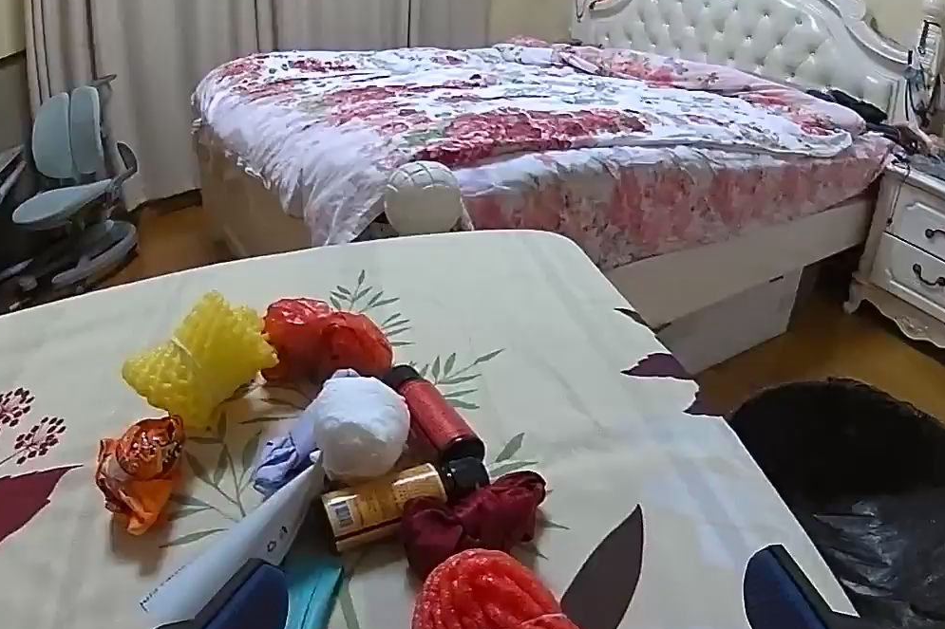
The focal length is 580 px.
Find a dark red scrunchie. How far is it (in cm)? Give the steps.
Pixel: (498, 516)
Endpoints: (404, 544), (544, 497)
Span in pixels = √((544 − 404)² + (544 − 497)²) = 148 px
Actual span ≈ 6.0 cm
Depth = focal length × actual span / span in pixels = 580 × 6.0 / 148 = 23.5 cm
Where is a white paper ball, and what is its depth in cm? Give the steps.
Pixel: (361, 422)
Endpoints: (312, 428), (409, 428)
Span in pixels = 409 − 312 = 97 px
Actual span ≈ 4.0 cm
Depth = focal length × actual span / span in pixels = 580 × 4.0 / 97 = 23.9 cm
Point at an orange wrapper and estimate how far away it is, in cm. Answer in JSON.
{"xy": [134, 465], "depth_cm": 21.2}
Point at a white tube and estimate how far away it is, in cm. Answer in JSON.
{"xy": [266, 533], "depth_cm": 19.7}
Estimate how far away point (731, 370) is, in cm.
150.8
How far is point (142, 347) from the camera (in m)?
0.35
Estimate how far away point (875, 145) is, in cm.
146.4
